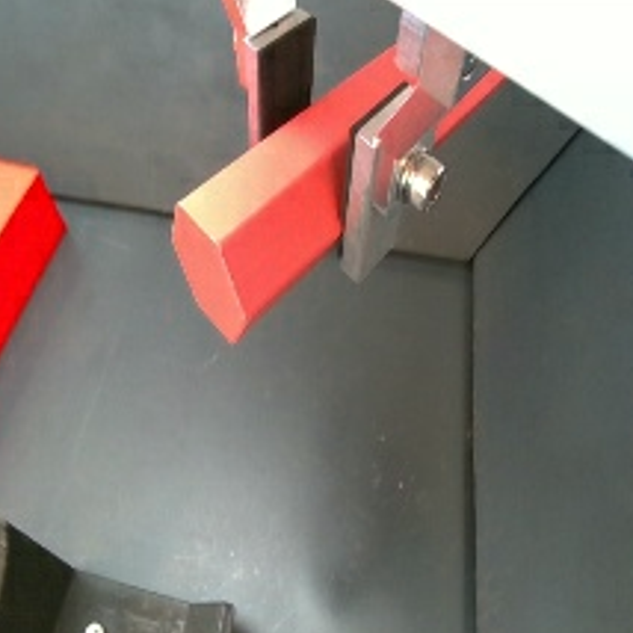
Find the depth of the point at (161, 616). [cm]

24.6

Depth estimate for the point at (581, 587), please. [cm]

21.3

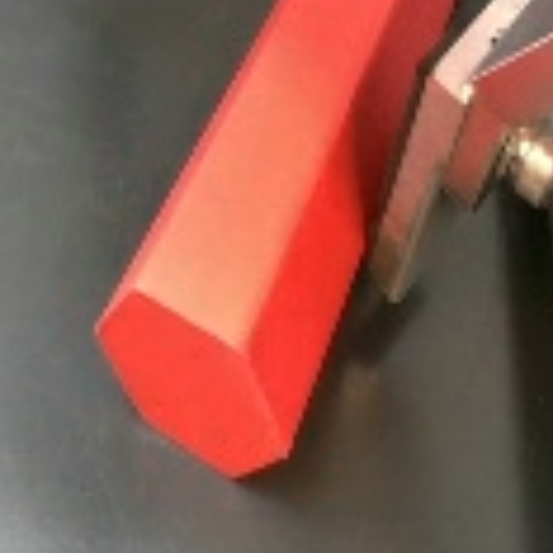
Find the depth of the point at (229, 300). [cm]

10.2

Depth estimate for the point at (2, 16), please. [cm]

17.0

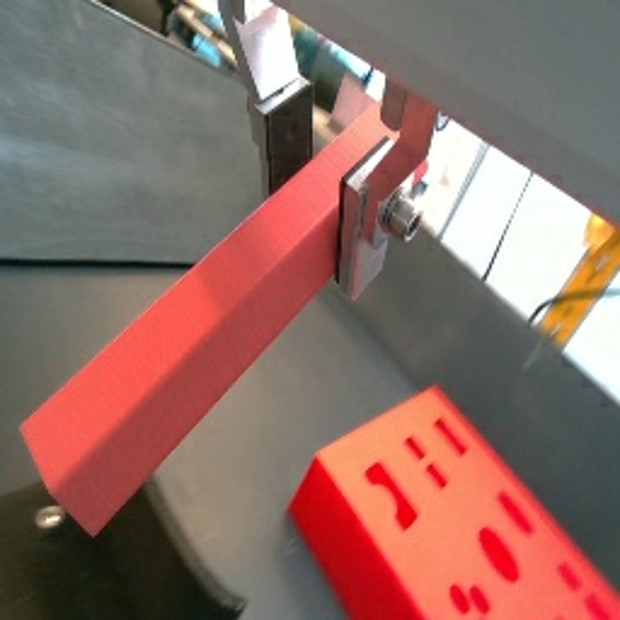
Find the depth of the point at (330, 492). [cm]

26.5

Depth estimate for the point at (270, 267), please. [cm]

11.2

